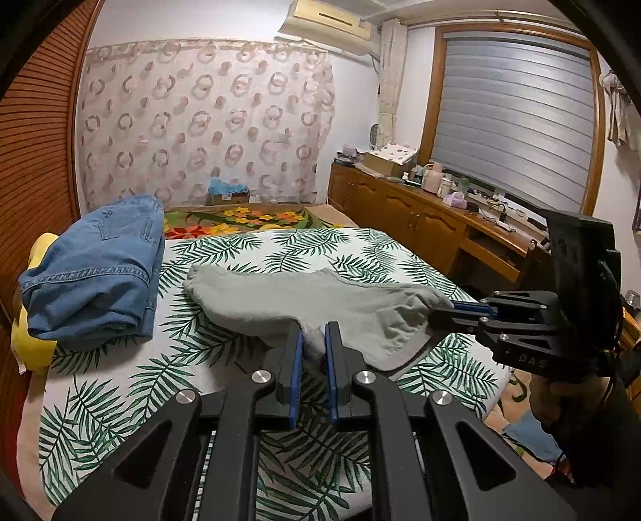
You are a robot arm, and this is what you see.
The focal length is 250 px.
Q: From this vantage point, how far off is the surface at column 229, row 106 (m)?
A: Approximately 1.569 metres
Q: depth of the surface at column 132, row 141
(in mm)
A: Approximately 1344 millimetres
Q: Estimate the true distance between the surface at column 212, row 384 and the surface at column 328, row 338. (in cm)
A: Approximately 16.2 centimetres
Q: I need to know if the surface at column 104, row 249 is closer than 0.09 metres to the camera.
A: Nope
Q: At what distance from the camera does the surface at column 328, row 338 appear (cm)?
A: Approximately 10.4 centimetres
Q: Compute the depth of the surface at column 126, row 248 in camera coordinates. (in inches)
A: Approximately 8.8 inches
